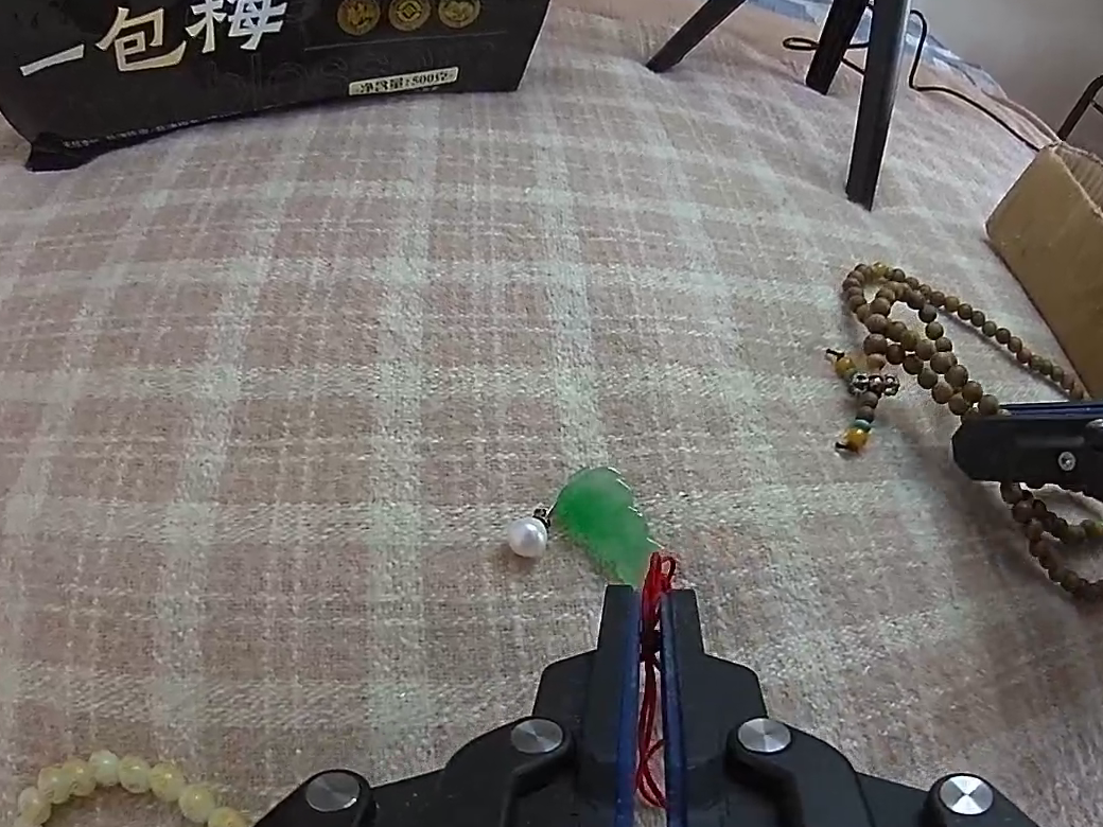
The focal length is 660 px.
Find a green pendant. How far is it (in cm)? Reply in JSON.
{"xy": [597, 511], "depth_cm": 14.9}
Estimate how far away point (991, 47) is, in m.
1.501
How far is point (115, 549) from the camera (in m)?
0.108
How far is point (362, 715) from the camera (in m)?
0.110
